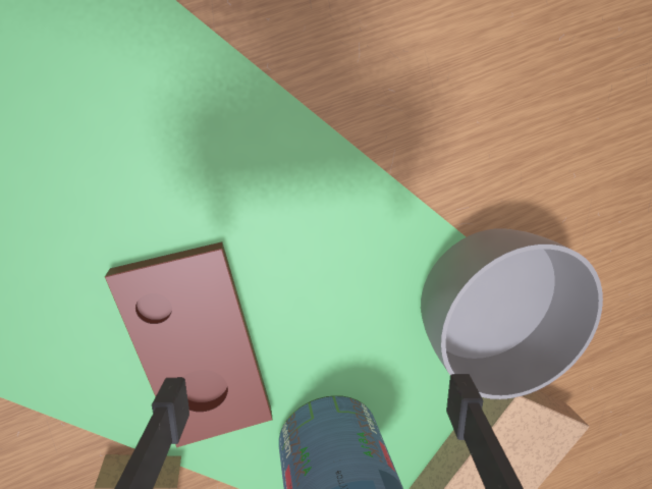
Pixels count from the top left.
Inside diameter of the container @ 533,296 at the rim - 0.104 m
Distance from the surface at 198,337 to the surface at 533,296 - 0.231 m
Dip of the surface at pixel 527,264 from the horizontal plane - 0 deg
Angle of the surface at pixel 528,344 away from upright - 11 deg
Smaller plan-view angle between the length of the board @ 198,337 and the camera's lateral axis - 80 deg
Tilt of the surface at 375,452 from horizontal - 90 deg
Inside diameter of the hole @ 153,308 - 0.020 m
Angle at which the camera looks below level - 66 deg
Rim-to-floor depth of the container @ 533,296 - 0.037 m
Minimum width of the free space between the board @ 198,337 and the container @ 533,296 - 0.114 m
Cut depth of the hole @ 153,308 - 0.005 m
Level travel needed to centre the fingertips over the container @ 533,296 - 0.148 m
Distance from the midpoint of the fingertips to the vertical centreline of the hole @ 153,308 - 0.079 m
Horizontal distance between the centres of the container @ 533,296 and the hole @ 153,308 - 0.222 m
